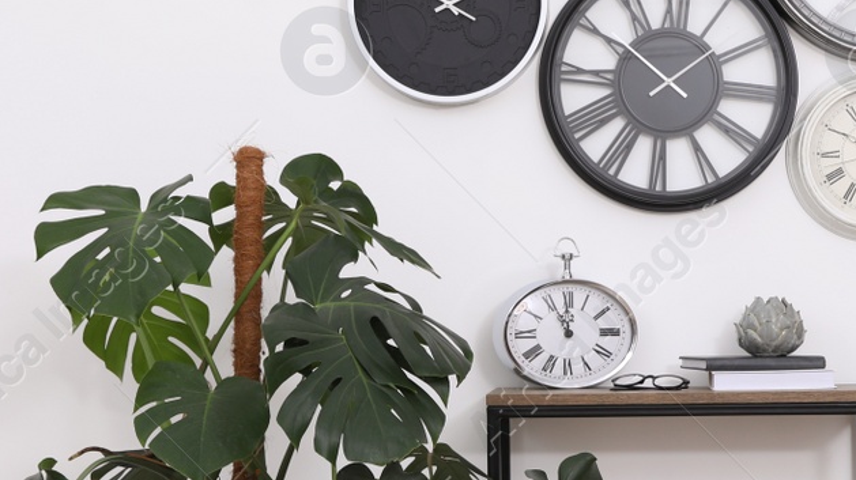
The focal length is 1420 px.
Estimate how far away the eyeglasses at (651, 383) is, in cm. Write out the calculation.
Edge pixels: (612, 381), (690, 382)
Physical size ≈ 15.0 cm
Size in pixels = √((690 - 612)² + (382 - 381)²) = 78 px
Distance from the camera = focal length × physical size / size in pixels = 1420 × 15.0 / 78 = 273.1 cm
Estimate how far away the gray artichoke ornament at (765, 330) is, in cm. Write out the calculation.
Edge pixels: (735, 326), (804, 326)
Physical size ≈ 13.0 cm
Size in pixels = 804 - 735 = 69 px
Distance from the camera = focal length × physical size / size in pixels = 1420 × 13.0 / 69 = 267.5 cm
